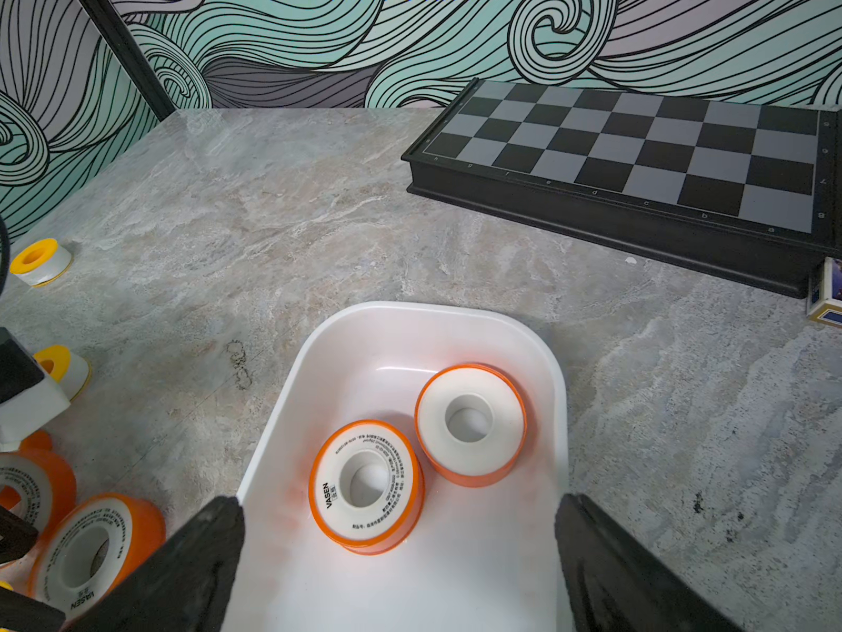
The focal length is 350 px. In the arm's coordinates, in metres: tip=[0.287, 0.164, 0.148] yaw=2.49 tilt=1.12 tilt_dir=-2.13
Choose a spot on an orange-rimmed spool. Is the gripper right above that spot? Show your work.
Orange-rimmed spool: at (365, 483)
Where the gripper would land: (438, 561)
Gap right in the image ≈ -0.044 m
Gap up in the image ≈ 0.038 m
Image right, in the arm's axes = (cos(yaw), sin(yaw)) = (cos(2.49), sin(2.49)) = (-0.795, 0.606)
Image up, in the arm's axes = (-sin(yaw), cos(yaw)) = (-0.606, -0.795)
Move = gap right * image right + gap up * image up = -0.044 * (-0.795, 0.606) + 0.038 * (-0.606, -0.795) = (0.012, -0.057) m
New position = tip + move = (0.287, 0.164) + (0.012, -0.057) = (0.299, 0.107) m
Length of the move = sqrt(0.012^2 + (-0.057)^2) = 0.058 m
Lined up (within 0.02 m)? 0.058 >= 0.02, so no
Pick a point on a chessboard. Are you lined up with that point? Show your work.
Chessboard: at (737, 169)
Where the gripper would land: (438, 561)
Gap right in the image ≈ 0.266 m
Gap up in the image ≈ 0.251 m
Image right, in the arm's axes = (cos(yaw), sin(yaw)) = (cos(2.49), sin(2.49)) = (-0.795, 0.606)
Image up, in the arm's axes = (-sin(yaw), cos(yaw)) = (-0.606, -0.795)
Move = gap right * image right + gap up * image up = 0.266 * (-0.795, 0.606) + 0.251 * (-0.606, -0.795) = (-0.364, -0.038) m
New position = tip + move = (0.287, 0.164) + (-0.364, -0.038) = (-0.077, 0.126) m
Length of the move = sqrt((-0.364)^2 + (-0.038)^2) = 0.366 m
Lined up (within 0.02 m)? 0.366 >= 0.02, so no
